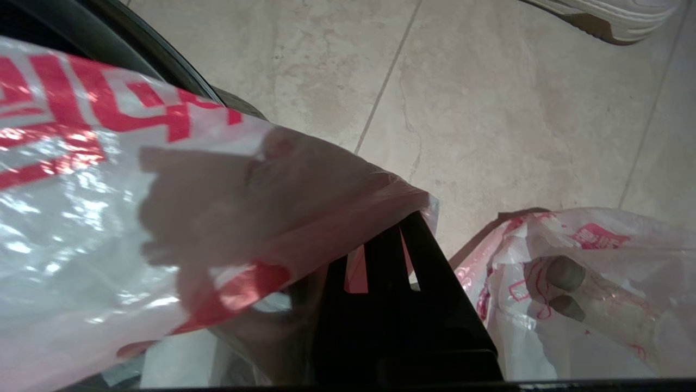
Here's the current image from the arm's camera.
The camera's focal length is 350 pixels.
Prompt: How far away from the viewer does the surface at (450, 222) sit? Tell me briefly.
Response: Approximately 38.8 centimeters.

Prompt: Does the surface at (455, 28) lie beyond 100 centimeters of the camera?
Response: no

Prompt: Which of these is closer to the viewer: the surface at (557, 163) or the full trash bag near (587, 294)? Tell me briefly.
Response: The full trash bag near (587, 294) is closer.

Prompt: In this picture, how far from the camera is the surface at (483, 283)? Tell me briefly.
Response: Roughly 35.1 centimeters.

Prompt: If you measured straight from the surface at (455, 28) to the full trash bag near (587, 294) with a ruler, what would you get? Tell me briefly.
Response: ~31.6 centimeters

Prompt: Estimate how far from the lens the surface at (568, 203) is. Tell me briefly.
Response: Around 40.1 centimeters.

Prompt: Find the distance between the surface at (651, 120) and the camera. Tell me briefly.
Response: It's 41.5 centimeters away.

